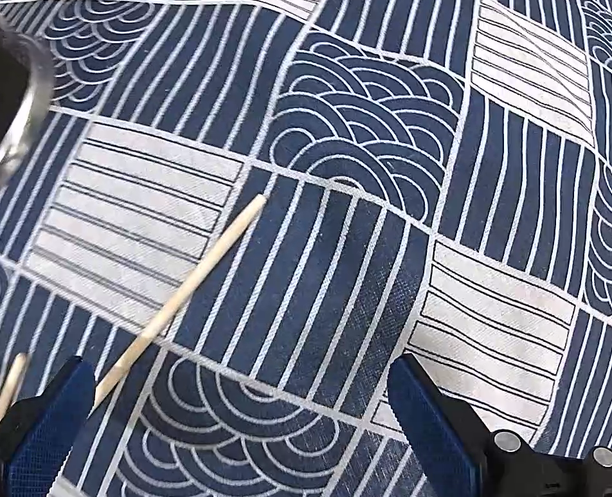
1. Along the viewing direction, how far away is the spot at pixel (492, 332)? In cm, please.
13.5 centimeters
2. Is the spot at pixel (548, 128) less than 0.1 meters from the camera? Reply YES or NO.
NO
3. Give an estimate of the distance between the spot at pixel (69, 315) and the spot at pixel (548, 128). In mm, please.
223 millimeters
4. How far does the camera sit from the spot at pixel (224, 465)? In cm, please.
12.3 centimeters
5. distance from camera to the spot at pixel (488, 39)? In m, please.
0.163 meters
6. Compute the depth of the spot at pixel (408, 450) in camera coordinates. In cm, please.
12.6 centimeters
